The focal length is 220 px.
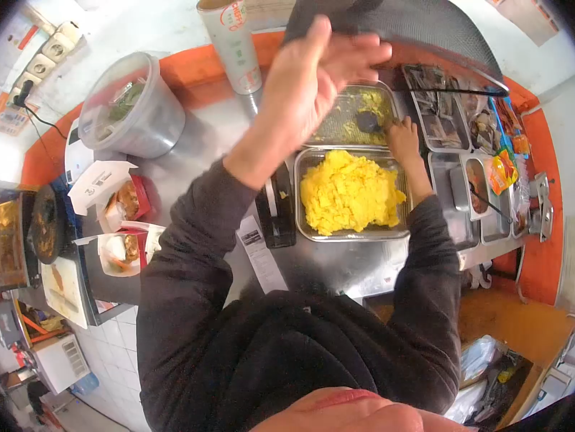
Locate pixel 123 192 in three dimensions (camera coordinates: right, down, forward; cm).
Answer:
(-48.3, -7.1, 51.5)

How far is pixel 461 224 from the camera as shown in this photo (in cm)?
52.3

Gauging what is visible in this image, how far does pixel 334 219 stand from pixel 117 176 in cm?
57.7

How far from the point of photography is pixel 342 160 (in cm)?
48.1

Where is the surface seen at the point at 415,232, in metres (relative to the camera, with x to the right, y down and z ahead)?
(0.235, 0.030, 0.355)

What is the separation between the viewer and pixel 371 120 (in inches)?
20.72

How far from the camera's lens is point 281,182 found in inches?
17.25

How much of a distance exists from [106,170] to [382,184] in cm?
69.2

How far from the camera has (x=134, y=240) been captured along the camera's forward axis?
1.643 feet

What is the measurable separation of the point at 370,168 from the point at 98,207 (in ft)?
2.523

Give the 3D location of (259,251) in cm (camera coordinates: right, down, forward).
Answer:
(-6.7, 8.6, 53.1)

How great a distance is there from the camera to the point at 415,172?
374mm

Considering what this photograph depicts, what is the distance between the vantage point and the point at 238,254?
613mm

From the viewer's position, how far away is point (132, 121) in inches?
12.77

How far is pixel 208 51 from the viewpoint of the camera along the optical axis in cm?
40.9
